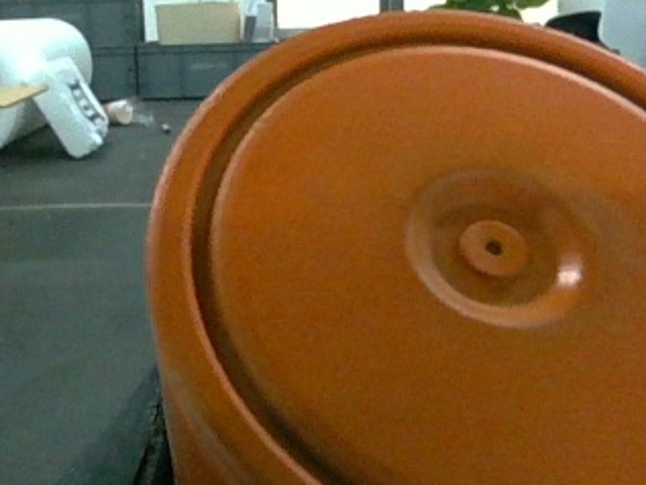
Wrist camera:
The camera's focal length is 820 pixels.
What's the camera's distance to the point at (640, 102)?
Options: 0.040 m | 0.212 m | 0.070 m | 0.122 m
0.070 m
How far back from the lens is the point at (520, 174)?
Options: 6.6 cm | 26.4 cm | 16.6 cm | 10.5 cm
6.6 cm
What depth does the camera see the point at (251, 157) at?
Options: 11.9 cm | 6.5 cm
6.5 cm
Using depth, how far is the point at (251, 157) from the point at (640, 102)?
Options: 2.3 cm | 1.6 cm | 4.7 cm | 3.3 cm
3.3 cm
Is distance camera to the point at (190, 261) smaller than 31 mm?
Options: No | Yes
No
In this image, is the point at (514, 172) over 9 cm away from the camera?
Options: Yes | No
No
